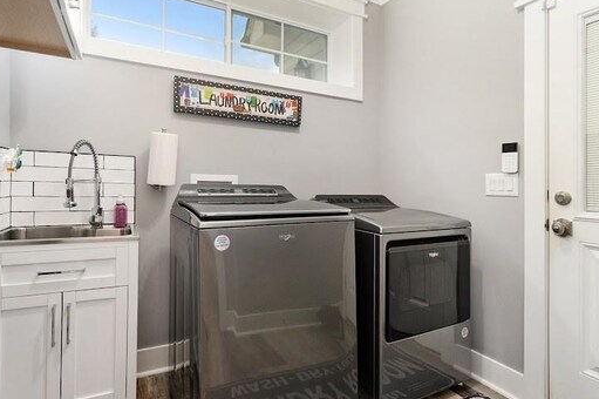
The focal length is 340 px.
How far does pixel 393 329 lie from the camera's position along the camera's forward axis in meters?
1.73

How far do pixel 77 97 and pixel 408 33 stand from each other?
227 centimetres

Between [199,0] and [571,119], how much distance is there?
2354 millimetres

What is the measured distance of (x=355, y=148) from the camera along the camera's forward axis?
2.71m

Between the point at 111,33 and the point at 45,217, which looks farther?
the point at 111,33

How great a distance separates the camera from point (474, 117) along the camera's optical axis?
2.08 m

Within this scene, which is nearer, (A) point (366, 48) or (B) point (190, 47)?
(B) point (190, 47)

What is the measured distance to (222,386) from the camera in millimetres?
1328

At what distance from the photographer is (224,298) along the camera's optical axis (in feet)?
4.34

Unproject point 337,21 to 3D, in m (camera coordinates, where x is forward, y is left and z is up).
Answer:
(2.72, -0.31, 1.46)

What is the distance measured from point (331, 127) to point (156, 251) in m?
1.51

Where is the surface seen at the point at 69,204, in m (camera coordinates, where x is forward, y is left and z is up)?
(1.69, 1.17, -0.02)

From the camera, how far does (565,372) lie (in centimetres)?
174

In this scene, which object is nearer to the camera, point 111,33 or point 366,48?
point 111,33

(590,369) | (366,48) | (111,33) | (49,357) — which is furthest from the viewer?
(366,48)

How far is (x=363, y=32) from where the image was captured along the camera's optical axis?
8.84ft

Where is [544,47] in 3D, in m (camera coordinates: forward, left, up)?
(1.72, -1.24, 0.78)

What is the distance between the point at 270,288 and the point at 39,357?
3.09 ft

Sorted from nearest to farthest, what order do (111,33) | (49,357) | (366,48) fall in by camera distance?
(49,357) < (111,33) < (366,48)

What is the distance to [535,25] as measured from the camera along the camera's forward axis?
1.75 meters

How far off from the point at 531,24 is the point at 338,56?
1.39 m

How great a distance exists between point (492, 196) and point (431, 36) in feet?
3.85

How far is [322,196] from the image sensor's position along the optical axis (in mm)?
2241
